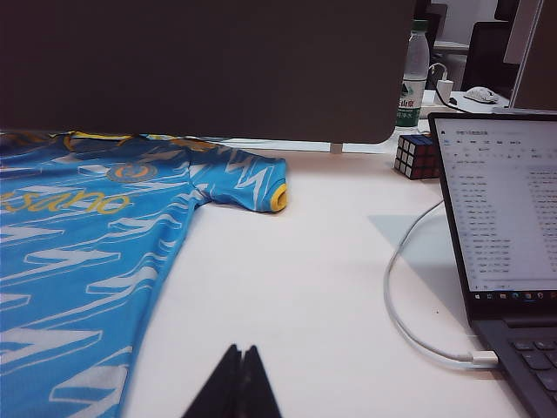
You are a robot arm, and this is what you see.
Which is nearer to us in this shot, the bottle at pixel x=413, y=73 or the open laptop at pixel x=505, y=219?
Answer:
open laptop
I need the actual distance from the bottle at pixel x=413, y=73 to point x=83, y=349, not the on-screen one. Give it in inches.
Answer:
29.3
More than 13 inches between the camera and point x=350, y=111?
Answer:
Yes
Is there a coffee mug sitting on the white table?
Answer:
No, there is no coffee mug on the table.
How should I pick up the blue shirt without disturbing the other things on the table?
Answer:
Pinch a loose fold of the fabric and lift it slowly, keeping it clear of the monitor above it.
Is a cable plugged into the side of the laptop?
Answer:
Yes, a white cable is plugged into the laptop's side.
